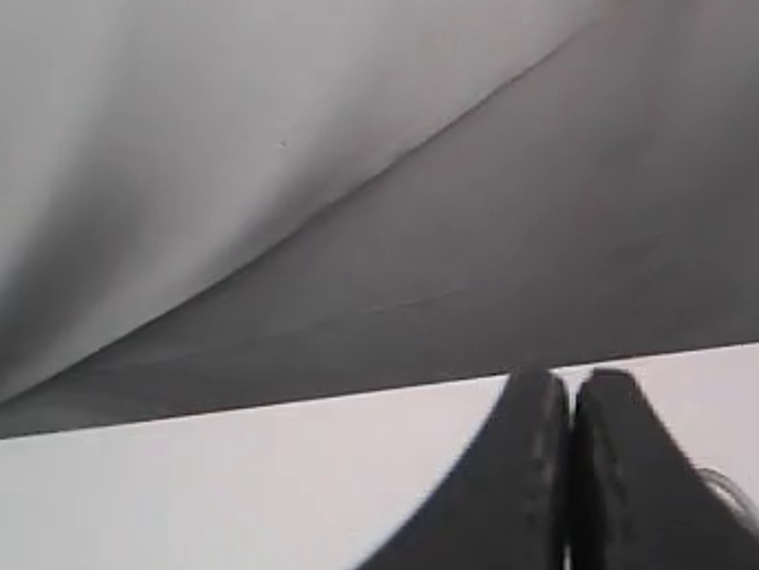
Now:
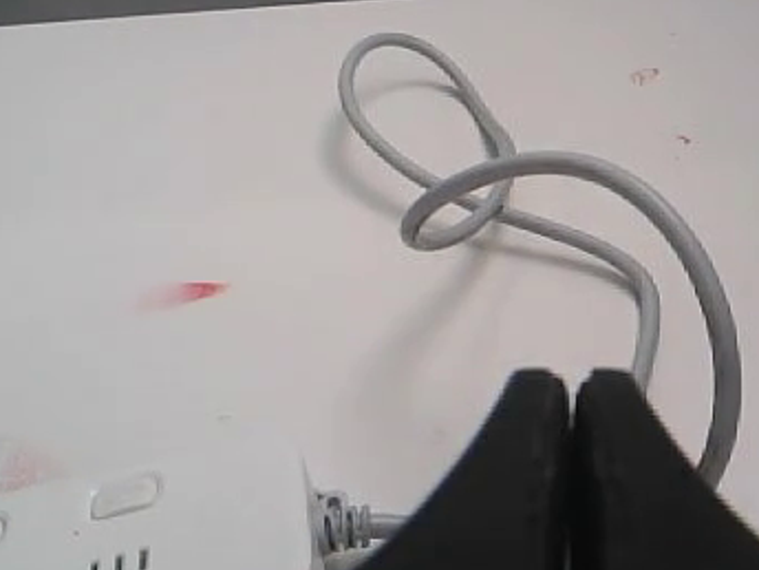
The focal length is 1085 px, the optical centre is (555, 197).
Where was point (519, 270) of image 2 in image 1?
out of view
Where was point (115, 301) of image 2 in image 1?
out of view
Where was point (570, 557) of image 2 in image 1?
on the gripper
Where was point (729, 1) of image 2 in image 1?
out of view
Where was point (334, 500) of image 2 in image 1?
out of view
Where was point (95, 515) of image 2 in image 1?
out of view
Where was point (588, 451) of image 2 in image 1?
on the gripper
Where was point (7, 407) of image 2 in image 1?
out of view
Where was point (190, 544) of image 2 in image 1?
out of view
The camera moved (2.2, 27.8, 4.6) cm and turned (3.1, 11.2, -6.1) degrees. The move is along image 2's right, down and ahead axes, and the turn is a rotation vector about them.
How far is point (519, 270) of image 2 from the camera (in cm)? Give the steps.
Same point in image 1: out of view, so can't triangulate
Depth by eye ≈ 44.2 cm
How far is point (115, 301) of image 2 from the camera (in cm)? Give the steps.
Same point in image 1: out of view, so can't triangulate
Depth by eye ≈ 44.3 cm
